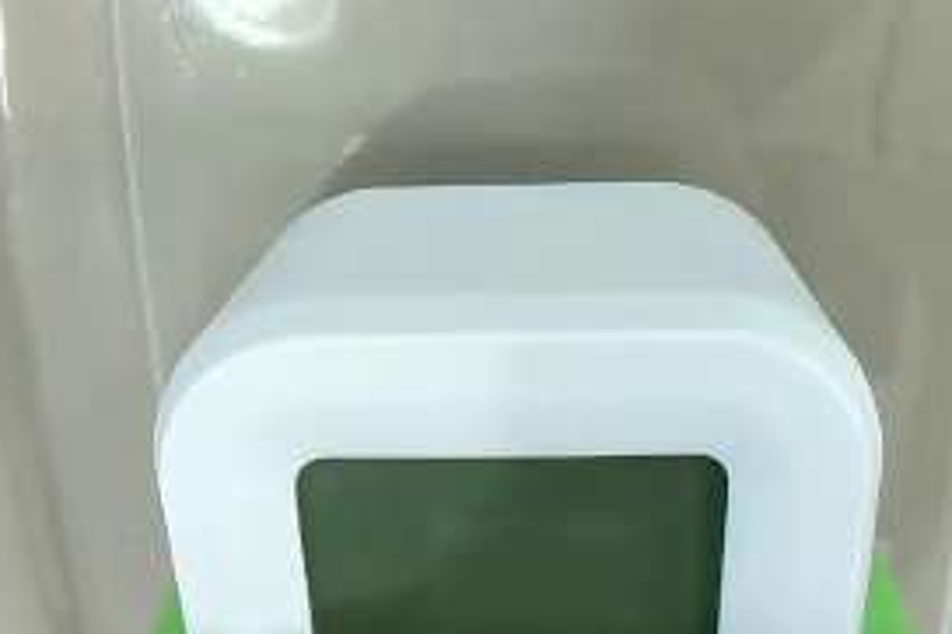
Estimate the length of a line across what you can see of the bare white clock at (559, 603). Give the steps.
Real span ≈ 6.0 cm
Edge pixels: (186, 612), (862, 597)
Span in the image = √((862 − 186)² + (612 − 597)²) = 676 px
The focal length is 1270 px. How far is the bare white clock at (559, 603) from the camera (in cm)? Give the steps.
Depth = focal length × real span ÷ span in the image = 1270 × 6.0 ÷ 676 = 11.3 cm
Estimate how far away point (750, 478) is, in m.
0.104
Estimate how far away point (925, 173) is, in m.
0.160
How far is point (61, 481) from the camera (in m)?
0.182
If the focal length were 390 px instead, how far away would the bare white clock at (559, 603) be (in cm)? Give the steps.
Depth = focal length × real span ÷ span in the image = 390 × 6.0 ÷ 676 = 3.5 cm
